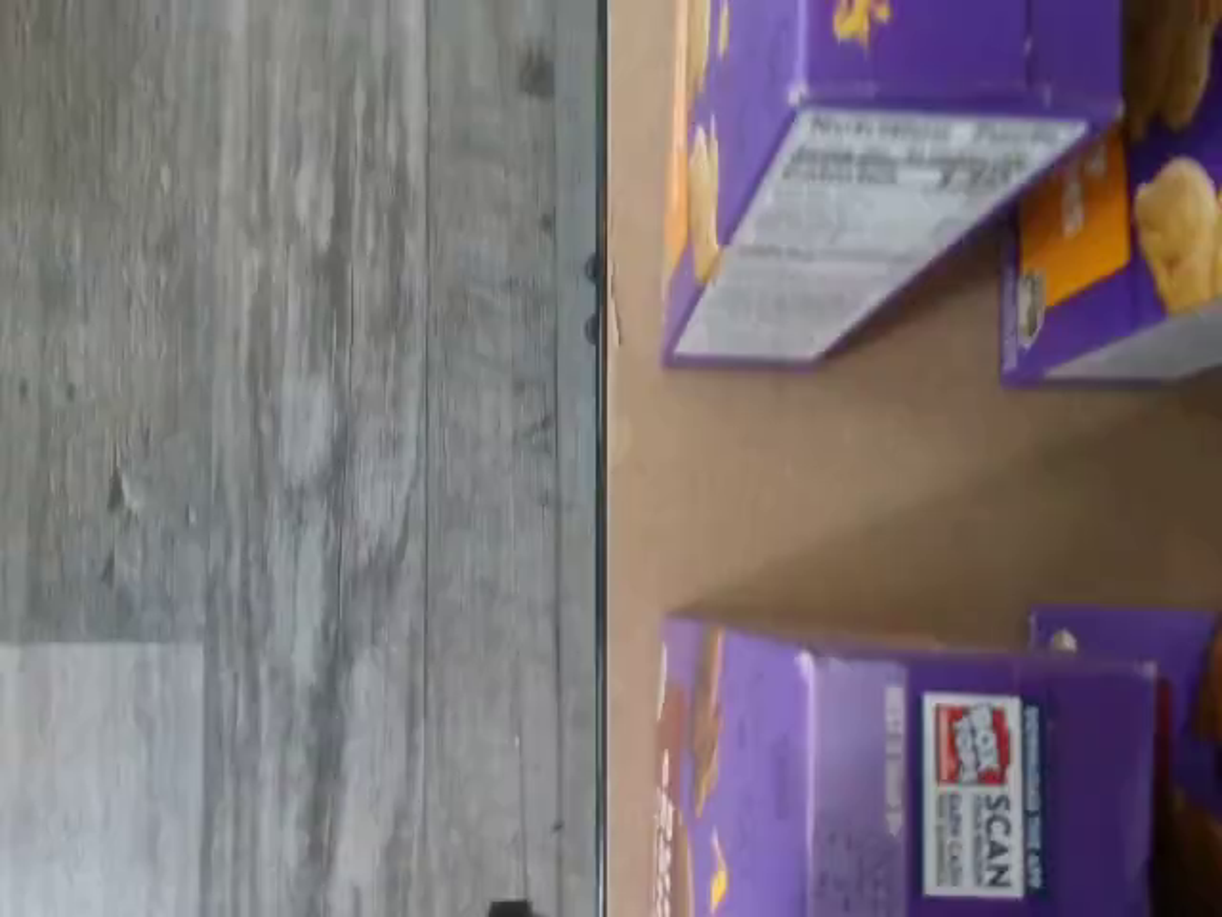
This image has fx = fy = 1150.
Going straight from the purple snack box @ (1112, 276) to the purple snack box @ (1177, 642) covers 9 centimetres.
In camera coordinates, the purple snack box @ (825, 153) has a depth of 18 centimetres.
